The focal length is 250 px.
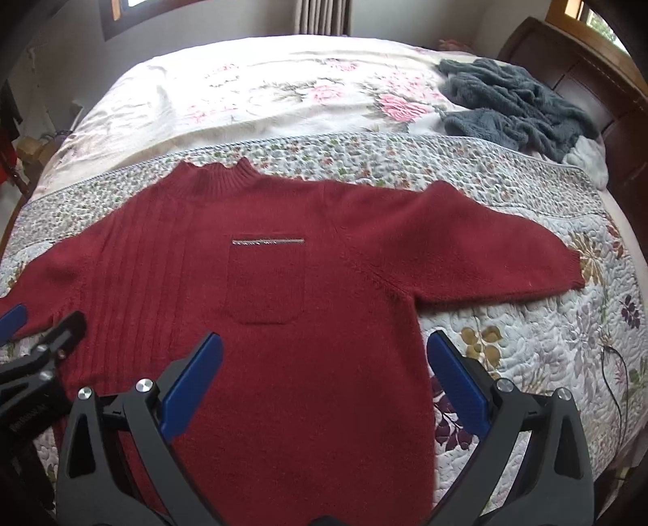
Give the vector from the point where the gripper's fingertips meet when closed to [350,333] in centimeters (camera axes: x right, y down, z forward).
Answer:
(2.3, 2.9, 10.7)

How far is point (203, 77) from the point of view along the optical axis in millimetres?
550

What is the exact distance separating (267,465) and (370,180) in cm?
37.2

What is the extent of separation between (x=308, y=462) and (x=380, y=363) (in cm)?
11.8

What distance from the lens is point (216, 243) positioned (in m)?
0.28

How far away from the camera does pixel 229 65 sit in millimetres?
590

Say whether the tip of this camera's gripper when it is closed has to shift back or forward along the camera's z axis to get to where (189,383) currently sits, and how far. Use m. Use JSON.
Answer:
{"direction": "back", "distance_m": 0.051}

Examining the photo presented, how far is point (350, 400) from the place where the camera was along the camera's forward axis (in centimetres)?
20.4

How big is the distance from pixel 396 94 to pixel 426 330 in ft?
1.85

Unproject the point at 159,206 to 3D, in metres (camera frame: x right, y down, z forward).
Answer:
(-0.241, -0.087, 0.296)

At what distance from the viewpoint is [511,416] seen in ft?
0.16

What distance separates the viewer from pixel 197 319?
23.0cm

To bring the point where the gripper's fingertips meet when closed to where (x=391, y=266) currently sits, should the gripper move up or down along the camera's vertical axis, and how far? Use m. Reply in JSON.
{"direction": "up", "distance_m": 0.036}

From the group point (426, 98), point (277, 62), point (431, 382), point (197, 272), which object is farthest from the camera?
point (277, 62)

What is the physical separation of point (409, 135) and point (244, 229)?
33.0 cm

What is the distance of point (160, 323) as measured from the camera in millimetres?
221

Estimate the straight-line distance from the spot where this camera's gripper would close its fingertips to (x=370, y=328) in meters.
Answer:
0.12

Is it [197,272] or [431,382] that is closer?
[431,382]

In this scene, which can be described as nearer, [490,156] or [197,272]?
[197,272]

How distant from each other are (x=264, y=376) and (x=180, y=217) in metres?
0.23

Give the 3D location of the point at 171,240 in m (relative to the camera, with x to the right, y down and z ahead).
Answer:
(-0.196, -0.033, 0.274)

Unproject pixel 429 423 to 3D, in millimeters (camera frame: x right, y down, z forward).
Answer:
(97, 147, 185)

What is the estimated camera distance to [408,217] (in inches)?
11.38

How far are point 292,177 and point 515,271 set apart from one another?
0.35 meters

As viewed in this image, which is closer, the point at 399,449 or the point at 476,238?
the point at 399,449

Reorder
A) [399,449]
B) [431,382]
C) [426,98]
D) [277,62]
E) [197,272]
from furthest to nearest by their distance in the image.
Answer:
[277,62] > [426,98] > [197,272] > [431,382] > [399,449]

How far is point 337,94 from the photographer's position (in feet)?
1.57
